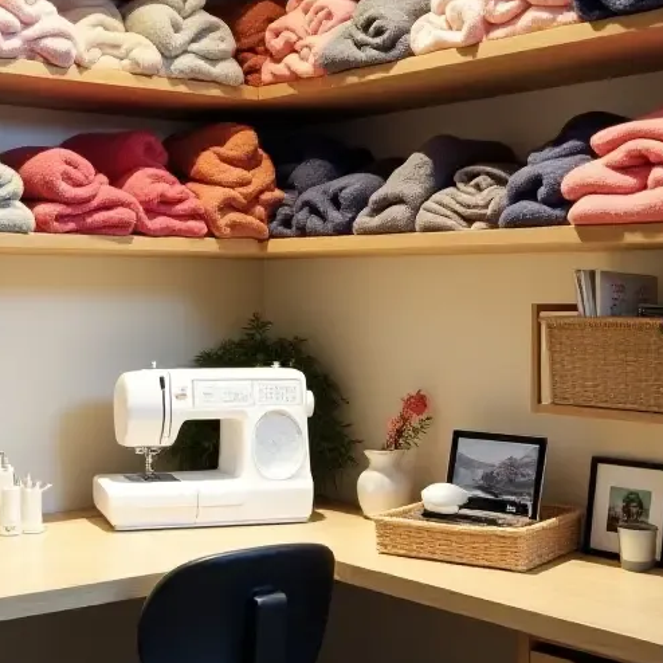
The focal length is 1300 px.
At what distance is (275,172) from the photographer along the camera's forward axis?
310 centimetres

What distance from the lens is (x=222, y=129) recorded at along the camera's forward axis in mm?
3036

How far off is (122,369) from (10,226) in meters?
0.71

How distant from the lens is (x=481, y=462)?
9.41 feet

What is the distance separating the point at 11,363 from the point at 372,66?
3.54 feet

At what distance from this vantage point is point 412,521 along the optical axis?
8.30 feet

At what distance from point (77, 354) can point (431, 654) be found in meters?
1.10

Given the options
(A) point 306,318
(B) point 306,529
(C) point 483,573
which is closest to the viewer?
(C) point 483,573

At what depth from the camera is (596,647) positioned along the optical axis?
206cm

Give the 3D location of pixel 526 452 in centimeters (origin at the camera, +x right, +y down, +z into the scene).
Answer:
(41, 25, 279)

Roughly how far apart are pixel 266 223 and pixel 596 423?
2.85ft

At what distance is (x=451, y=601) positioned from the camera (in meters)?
2.30

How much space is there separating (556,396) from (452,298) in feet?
1.79

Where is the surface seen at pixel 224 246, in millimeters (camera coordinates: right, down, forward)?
(-244, -195, 2969)

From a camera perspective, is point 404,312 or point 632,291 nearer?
point 632,291

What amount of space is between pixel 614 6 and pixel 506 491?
105 cm

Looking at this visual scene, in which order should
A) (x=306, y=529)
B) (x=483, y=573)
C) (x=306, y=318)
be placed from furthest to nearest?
(x=306, y=318), (x=306, y=529), (x=483, y=573)

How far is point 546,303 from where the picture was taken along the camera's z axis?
2792mm

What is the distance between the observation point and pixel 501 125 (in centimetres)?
293

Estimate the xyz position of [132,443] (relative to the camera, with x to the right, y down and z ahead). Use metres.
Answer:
(-0.42, 0.24, 2.75)

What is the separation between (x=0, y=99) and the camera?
290cm

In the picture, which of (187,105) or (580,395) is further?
(187,105)

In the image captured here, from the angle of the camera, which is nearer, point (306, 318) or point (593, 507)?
point (593, 507)
